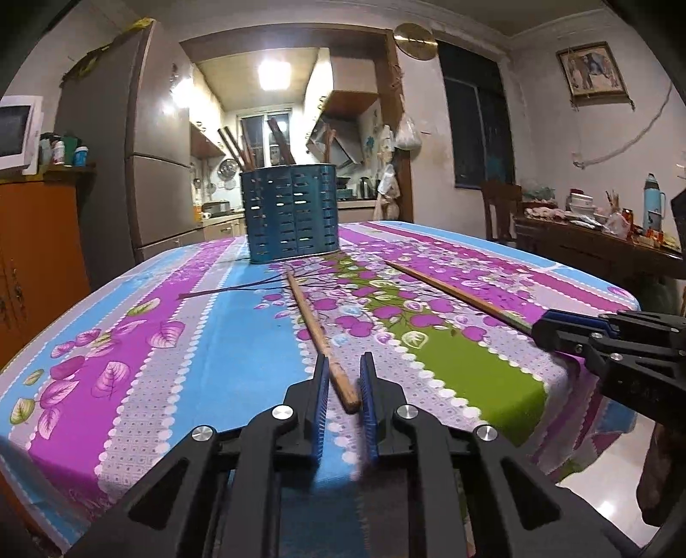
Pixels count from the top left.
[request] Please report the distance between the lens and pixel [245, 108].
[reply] 2.85 m
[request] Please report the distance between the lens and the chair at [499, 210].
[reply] 1.72 m
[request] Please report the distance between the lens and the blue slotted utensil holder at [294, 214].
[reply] 0.37 m
